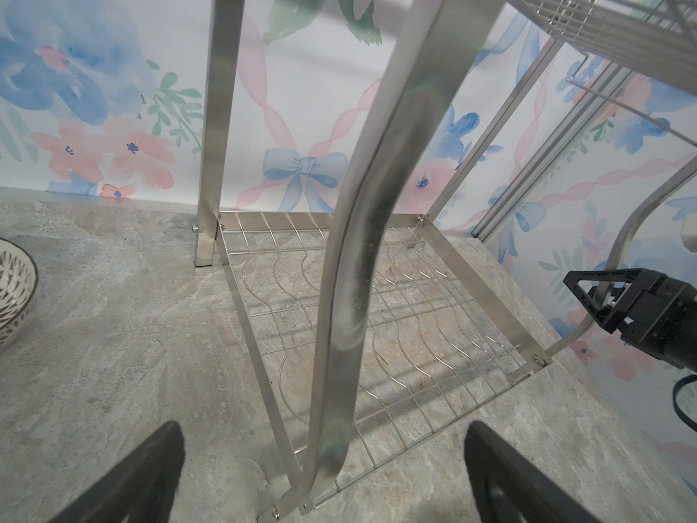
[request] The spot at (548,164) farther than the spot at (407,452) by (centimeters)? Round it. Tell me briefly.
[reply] Around 35 centimetres, I think.
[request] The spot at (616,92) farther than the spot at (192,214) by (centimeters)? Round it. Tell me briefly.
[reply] Around 17 centimetres, I think.
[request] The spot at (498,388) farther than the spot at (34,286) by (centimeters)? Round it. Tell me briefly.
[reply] Around 22 centimetres, I think.
